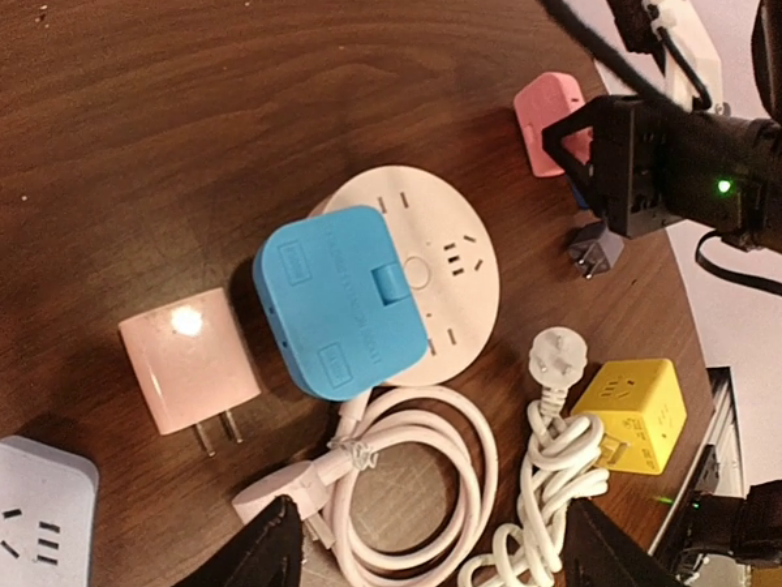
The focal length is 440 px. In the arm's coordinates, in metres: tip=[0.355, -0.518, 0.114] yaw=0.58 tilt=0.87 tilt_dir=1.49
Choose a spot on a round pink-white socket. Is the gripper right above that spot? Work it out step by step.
Round pink-white socket: pixel (437, 262)
Going straight down, the gripper lands at: (312, 468)
Offset right in the picture ~ 0.055 m
Offset up in the picture ~ 0.089 m
Picture right, in the arm's axes = (cos(yaw), sin(yaw)) = (cos(0.58), sin(0.58)) = (0.836, 0.548)
Picture up, in the arm's axes = (-sin(yaw), cos(yaw)) = (-0.548, 0.836)
Move = offset right * picture right + offset up * picture up = 0.055 * (0.836, 0.548) + 0.089 * (-0.548, 0.836) = (-0.003, 0.105) m
Goal = tip + move = (0.355, -0.518) + (-0.003, 0.105) = (0.352, -0.413) m
Length of the move = sqrt((-0.003)**2 + 0.105**2) = 0.105 m
Lined up (within 0.02 m)? 0.105 >= 0.02, so no
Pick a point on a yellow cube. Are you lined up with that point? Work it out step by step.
Yellow cube: pixel (635, 414)
Going straight down, the gripper lands at: (312, 468)
Offset right in the picture ~ 0.195 m
Offset up in the picture ~ 0.013 m
Picture right, in the arm's axes = (cos(yaw), sin(yaw)) = (cos(0.58), sin(0.58)) = (0.836, 0.548)
Picture up, in the arm's axes = (-sin(yaw), cos(yaw)) = (-0.548, 0.836)
Move = offset right * picture right + offset up * picture up = 0.195 * (0.836, 0.548) + 0.013 * (-0.548, 0.836) = (0.156, 0.118) m
Goal = tip + move = (0.355, -0.518) + (0.156, 0.118) = (0.511, -0.400) m
Length of the move = sqrt(0.156**2 + 0.118**2) = 0.196 m
Lined up (within 0.02 m)? 0.196 >= 0.02, so no
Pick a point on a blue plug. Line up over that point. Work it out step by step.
Blue plug: pixel (342, 311)
Going straight down, the gripper lands at: (312, 468)
Offset right in the picture ~ 0.001 m
Offset up in the picture ~ 0.059 m
Picture right, in the arm's axes = (cos(yaw), sin(yaw)) = (cos(0.58), sin(0.58)) = (0.836, 0.548)
Picture up, in the arm's axes = (-sin(yaw), cos(yaw)) = (-0.548, 0.836)
Move = offset right * picture right + offset up * picture up = 0.001 * (0.836, 0.548) + 0.059 * (-0.548, 0.836) = (-0.031, 0.050) m
Goal = tip + move = (0.355, -0.518) + (-0.031, 0.050) = (0.324, -0.468) m
Length of the move = sqrt((-0.031)**2 + 0.050**2) = 0.059 m
Lined up before moving (within 0.02 m)? 0.059 >= 0.02, so no
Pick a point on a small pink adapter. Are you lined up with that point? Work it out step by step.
Small pink adapter: pixel (193, 367)
Going straight down, the gripper lands at: (312, 468)
Offset right in the picture ~ -0.047 m
Offset up in the picture ~ 0.037 m
Picture right, in the arm's axes = (cos(yaw), sin(yaw)) = (cos(0.58), sin(0.58)) = (0.836, 0.548)
Picture up, in the arm's axes = (-sin(yaw), cos(yaw)) = (-0.548, 0.836)
Move = offset right * picture right + offset up * picture up = -0.047 * (0.836, 0.548) + 0.037 * (-0.548, 0.836) = (-0.060, 0.005) m
Goal = tip + move = (0.355, -0.518) + (-0.060, 0.005) = (0.295, -0.513) m
Length of the move = sqrt((-0.060)**2 + 0.005**2) = 0.060 m
Lined up (within 0.02 m)? 0.060 >= 0.02, so no
